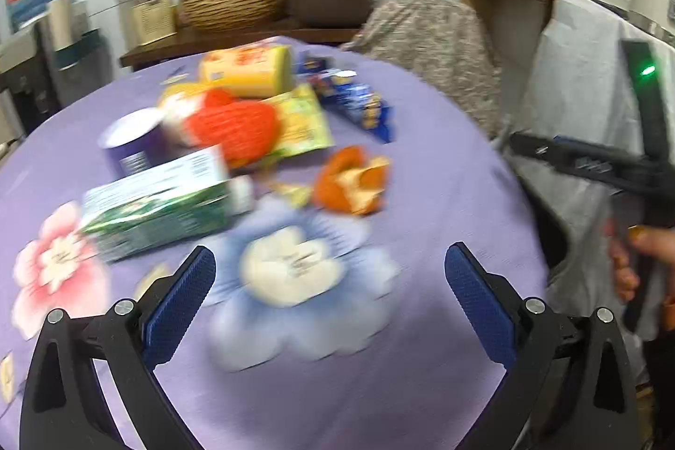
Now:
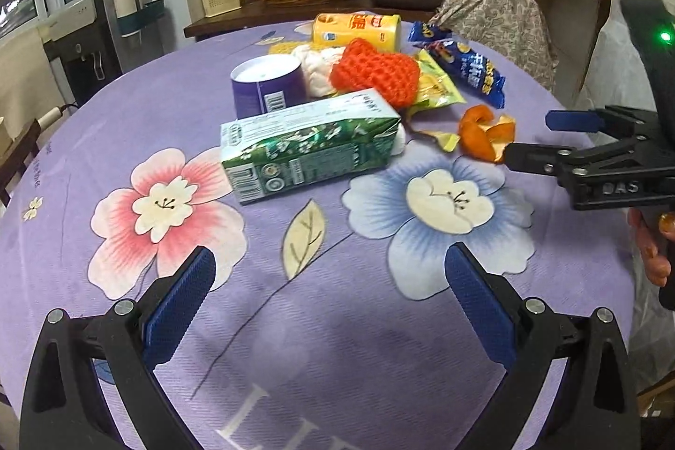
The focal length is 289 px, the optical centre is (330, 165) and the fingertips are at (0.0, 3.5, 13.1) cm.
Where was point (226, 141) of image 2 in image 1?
[86, 209]
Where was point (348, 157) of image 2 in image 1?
[182, 223]
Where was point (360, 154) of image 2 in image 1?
[198, 218]
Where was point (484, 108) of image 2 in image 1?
[356, 150]
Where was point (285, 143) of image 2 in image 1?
[123, 213]
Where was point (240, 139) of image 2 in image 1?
[95, 208]
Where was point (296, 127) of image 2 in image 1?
[133, 197]
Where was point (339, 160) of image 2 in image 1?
[175, 226]
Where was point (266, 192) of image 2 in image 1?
[122, 254]
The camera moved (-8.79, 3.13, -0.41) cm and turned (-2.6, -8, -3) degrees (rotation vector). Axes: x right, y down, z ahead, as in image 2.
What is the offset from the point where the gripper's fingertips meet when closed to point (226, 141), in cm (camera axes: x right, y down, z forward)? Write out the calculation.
Match in image 1: (86, 209)
Lens distortion: too large to triangulate
Estimated depth ≈ 17.9 cm
Right of the camera ≈ -6.8 cm
Down from the camera ≈ -1.6 cm
Offset = (right, down, depth) − fingertips = (-6.8, -1.6, 17.9) − (0.0, 3.5, 13.1) = (-6.8, -5.1, 4.8) cm
Between the fingers? no
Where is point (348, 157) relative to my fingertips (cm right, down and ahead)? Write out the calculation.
Match in image 1: (182, 223)
Lens distortion: too large to triangulate
Estimated depth ≈ 19.1 cm
Right of the camera = (x − centre x) × depth / focal length = (348 − 330) × 19.1 / 289 = 1.2 cm
Down from the camera = (y − centre y) × depth / focal length = (157 − 165) × 19.1 / 289 = -0.5 cm
Offset = (right, down, depth) − fingertips = (1.2, -0.5, 19.1) − (0.0, 3.5, 13.1) = (1.2, -4.0, 6.0) cm
Between the fingers? no
